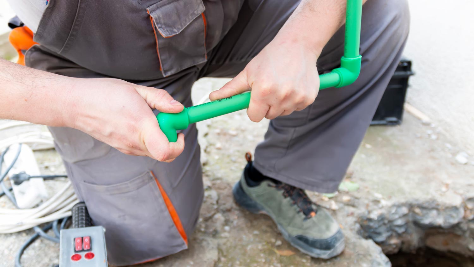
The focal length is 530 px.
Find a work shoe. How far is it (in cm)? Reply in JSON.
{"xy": [291, 214], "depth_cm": 104.7}
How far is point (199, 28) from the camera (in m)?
0.860
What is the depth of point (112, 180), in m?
0.923
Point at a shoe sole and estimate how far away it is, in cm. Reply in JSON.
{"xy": [292, 240], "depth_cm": 102.8}
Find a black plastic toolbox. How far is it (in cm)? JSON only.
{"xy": [394, 96], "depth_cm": 136.4}
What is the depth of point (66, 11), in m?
0.783
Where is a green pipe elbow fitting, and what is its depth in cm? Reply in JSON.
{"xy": [173, 123], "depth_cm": 74.7}
